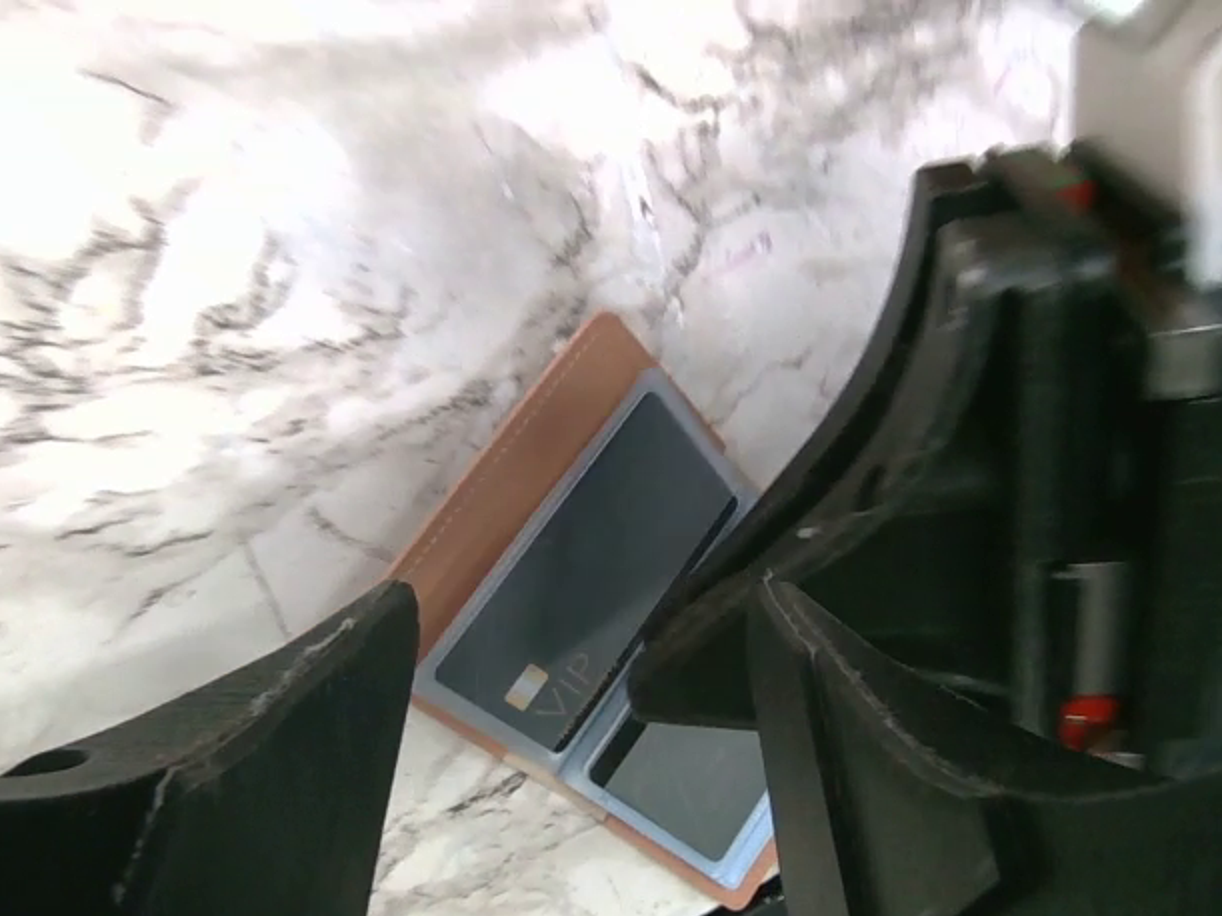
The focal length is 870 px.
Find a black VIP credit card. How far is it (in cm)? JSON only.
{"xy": [541, 649], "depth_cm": 21.5}
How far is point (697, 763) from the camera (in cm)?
24.8
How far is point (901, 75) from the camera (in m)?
0.27
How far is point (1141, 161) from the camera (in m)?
0.12
